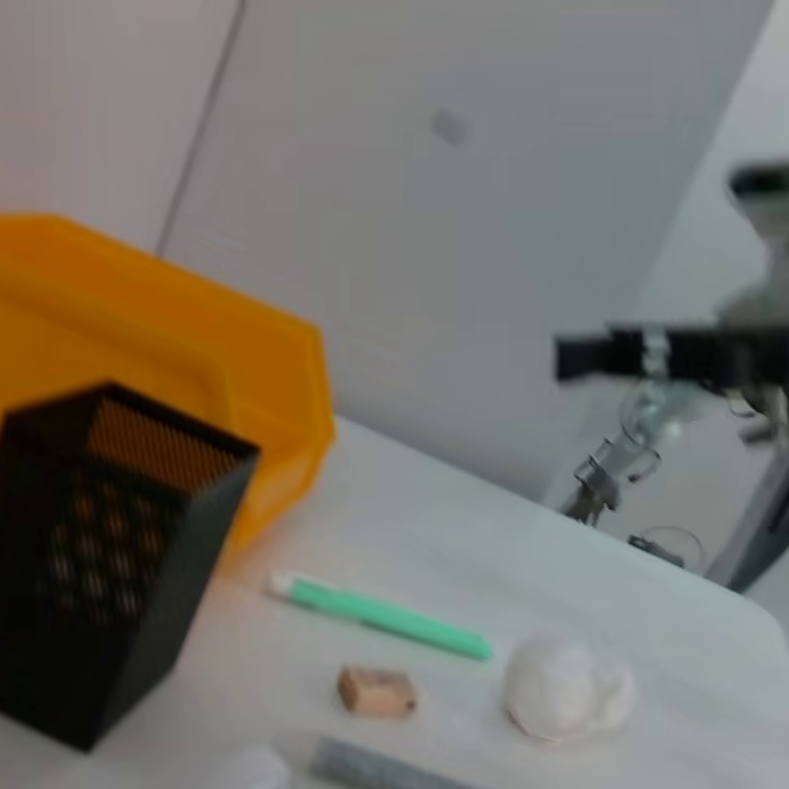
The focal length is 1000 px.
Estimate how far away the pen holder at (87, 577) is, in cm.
37.6
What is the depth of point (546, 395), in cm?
87.0
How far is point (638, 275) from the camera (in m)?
0.835
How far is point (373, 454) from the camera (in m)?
0.789
